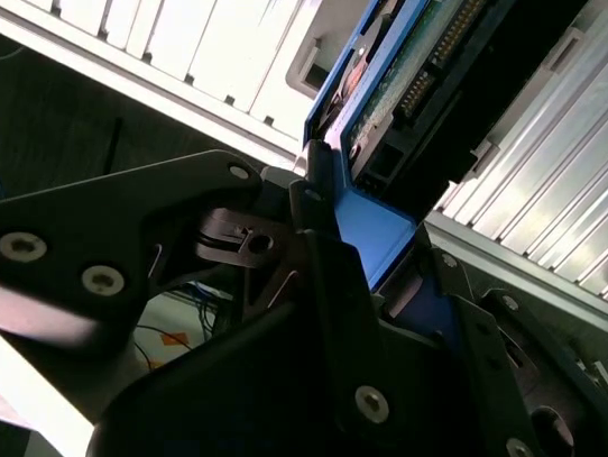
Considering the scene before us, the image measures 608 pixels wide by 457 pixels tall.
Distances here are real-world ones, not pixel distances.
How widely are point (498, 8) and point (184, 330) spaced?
4.884 feet

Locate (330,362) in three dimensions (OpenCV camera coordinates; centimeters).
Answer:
(0.4, 2.1, 6.9)

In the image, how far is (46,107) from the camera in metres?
1.265

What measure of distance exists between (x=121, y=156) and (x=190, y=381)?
1.386 m

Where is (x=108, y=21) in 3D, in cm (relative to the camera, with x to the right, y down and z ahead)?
(-16.7, -17.7, 38.2)

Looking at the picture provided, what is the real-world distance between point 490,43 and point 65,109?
1393mm

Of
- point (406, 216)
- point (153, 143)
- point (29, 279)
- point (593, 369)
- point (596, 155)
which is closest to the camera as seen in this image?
point (29, 279)

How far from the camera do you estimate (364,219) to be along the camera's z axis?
130mm

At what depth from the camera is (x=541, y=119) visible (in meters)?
0.406

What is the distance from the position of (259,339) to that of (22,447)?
2240mm

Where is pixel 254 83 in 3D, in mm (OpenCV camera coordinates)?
(-45, -131, 403)

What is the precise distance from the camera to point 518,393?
8.1 cm

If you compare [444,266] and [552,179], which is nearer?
[444,266]

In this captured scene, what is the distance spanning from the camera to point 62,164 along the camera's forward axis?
135.4 cm

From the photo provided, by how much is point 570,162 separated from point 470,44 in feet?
1.278

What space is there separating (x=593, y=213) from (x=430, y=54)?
1.435 feet

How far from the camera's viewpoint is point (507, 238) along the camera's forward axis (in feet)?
1.553

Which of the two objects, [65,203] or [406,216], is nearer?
[65,203]

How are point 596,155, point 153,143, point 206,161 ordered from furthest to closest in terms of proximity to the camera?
point 153,143, point 596,155, point 206,161

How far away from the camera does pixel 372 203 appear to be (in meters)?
0.127

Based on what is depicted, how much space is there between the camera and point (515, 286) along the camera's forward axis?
1.675 feet

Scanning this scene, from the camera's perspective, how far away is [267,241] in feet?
0.369

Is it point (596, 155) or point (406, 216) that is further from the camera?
point (596, 155)
